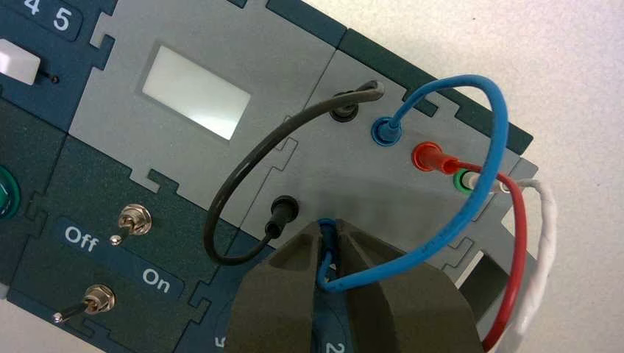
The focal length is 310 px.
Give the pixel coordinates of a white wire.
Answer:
(546,235)

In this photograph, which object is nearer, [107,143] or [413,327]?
[413,327]

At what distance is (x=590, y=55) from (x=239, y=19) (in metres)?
0.163

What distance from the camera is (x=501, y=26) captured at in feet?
0.470

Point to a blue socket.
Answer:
[385, 132]

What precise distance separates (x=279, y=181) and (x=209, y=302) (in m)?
0.078

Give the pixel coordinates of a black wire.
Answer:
[236, 177]

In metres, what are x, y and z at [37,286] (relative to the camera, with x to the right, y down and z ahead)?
(-0.152, 0.062, 0.174)

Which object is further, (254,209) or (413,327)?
(254,209)

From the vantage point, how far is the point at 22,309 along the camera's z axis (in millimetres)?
178

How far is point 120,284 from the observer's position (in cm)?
16.9

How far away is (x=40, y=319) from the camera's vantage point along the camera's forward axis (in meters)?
0.183

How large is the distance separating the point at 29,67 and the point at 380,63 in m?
0.160

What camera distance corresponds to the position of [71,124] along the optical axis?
0.154 m

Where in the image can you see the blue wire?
(495,140)

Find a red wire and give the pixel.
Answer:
(516, 243)

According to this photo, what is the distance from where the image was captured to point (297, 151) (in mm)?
149

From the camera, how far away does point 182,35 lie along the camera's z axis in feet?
0.471

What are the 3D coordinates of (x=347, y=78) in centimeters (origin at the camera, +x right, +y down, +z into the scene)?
(1.7, -4.4, 14.2)

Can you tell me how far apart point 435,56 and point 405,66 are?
0.064 ft

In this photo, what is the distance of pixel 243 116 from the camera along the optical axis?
0.489ft

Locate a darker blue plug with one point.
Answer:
[328,234]

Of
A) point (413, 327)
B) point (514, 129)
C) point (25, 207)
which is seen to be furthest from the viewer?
point (25, 207)
